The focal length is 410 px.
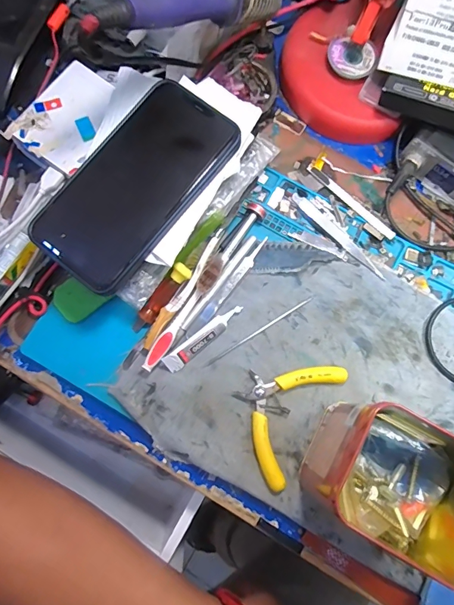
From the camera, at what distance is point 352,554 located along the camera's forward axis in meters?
0.307

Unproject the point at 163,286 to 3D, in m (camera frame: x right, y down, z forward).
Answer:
(-0.052, -0.013, 0.331)

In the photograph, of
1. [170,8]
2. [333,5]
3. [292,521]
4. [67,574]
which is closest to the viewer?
[170,8]

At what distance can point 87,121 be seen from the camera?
1.112ft

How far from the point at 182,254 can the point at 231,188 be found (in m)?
0.068

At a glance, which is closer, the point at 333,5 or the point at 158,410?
the point at 158,410

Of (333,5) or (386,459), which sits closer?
(386,459)

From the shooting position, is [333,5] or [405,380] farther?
[333,5]

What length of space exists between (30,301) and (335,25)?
0.380 meters

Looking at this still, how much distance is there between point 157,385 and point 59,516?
0.373 ft

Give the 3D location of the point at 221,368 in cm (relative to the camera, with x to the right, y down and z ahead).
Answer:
(-0.4, 5.5, 33.5)

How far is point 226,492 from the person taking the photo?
322 mm

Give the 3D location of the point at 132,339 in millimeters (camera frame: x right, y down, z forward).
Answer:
(-77, 30, 334)

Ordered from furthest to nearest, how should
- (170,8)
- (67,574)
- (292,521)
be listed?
(292,521), (67,574), (170,8)

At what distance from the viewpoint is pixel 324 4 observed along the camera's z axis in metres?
0.386

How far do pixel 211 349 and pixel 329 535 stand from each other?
0.546 feet

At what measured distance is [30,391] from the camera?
493mm

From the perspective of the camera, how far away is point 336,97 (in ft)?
1.226

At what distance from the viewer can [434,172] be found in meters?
0.371

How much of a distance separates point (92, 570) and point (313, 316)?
253 millimetres

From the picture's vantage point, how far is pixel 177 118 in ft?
0.988

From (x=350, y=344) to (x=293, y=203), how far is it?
13.5 centimetres

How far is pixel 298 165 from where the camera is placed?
0.379m
